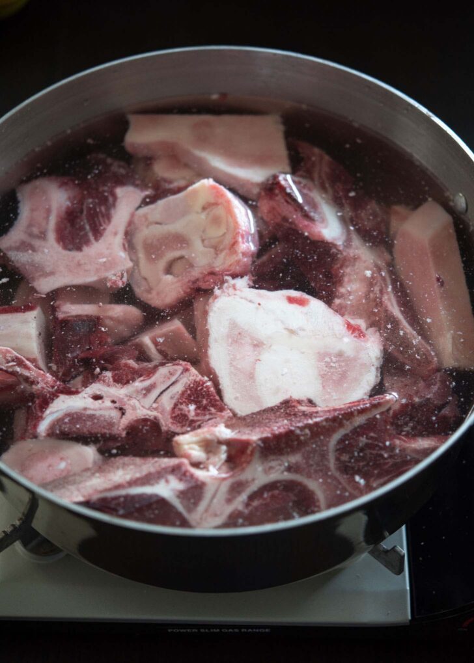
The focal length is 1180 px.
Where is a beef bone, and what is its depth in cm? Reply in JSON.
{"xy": [135, 406], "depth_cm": 74.9}
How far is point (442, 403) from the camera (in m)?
0.763
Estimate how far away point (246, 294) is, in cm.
80.3
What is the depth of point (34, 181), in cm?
87.0
